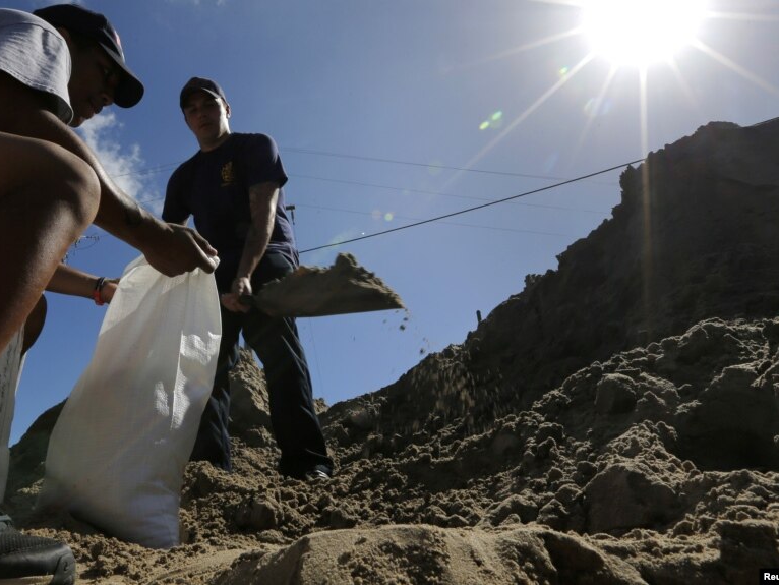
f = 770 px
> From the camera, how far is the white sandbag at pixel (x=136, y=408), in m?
1.62 meters
